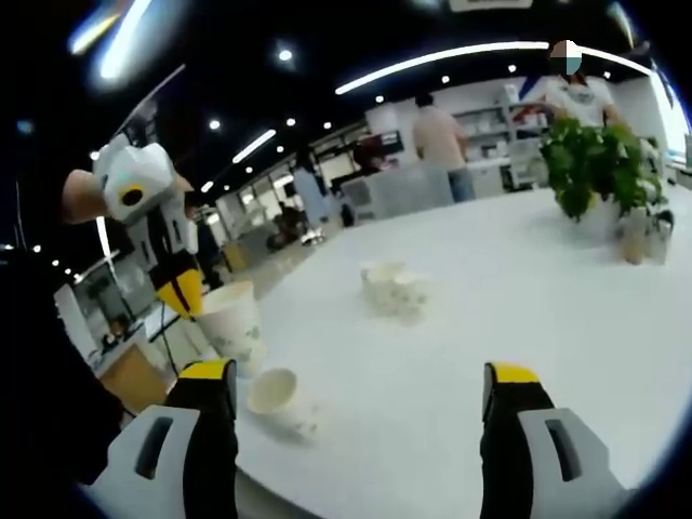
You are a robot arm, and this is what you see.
[request] Depth to the tipped cup at <279, 397>, please. Report lengths in millimetres. Answer in a sentence.
[reply] Looking through the camera, the tipped cup at <279, 397> is about 228 mm away.
[request] Find the real distance, not the image one, between the tipped cup at <279, 397> and pixel <310, 187>. Report lengths in millimetres. Answer in a sentence.
[reply] In the real scene, the tipped cup at <279, 397> and pixel <310, 187> are separated by 2410 mm, point to point.
[request] Now find how far pixel <333, 288> is from the upright paper cup at <230, 321>. Report lengths in millimetres. Answer in a sentence.
[reply] As the crow flies, the upright paper cup at <230, 321> to pixel <333, 288> is 484 mm.
